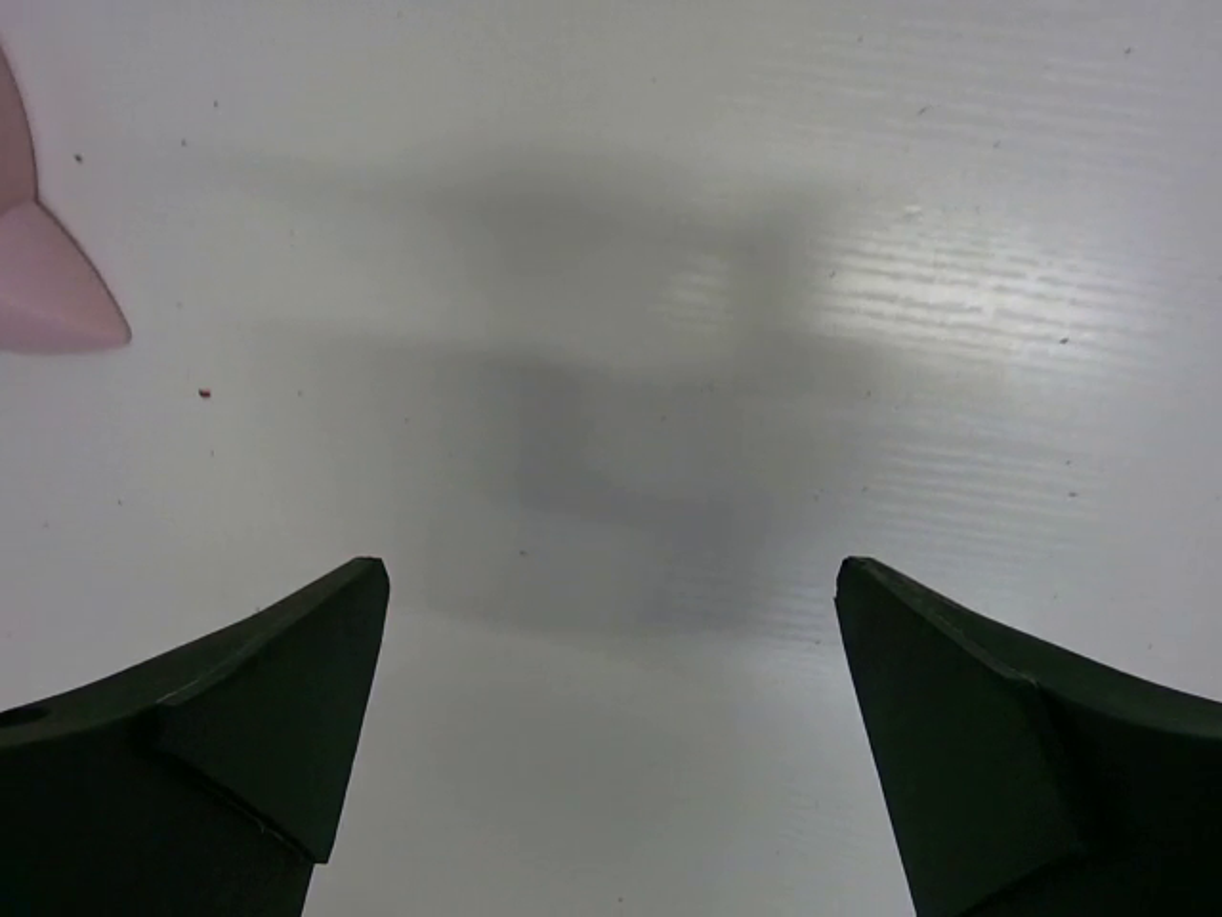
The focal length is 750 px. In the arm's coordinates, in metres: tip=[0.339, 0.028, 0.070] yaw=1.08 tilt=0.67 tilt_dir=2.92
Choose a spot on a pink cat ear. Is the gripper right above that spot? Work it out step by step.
Pink cat ear: pixel (58, 306)
Spot straight below the gripper: (671, 479)
Gap right in the image ≈ -0.214 m
Gap up in the image ≈ 0.054 m
Image right, in the arm's axes = (cos(yaw), sin(yaw)) = (cos(1.08), sin(1.08)) = (0.471, 0.882)
Image up, in the arm's axes = (-sin(yaw), cos(yaw)) = (-0.882, 0.471)
Move = gap right × image right + gap up × image up = -0.214 × (0.471, 0.882) + 0.054 × (-0.882, 0.471) = (-0.148, -0.163) m
New position = tip + move = (0.339, 0.028) + (-0.148, -0.163) = (0.191, -0.135) m
Distance to move = √((-0.148)² + (-0.163)²) = 0.220 m
Lined up (within 0.02 m)? 0.220 ≥ 0.02, so no
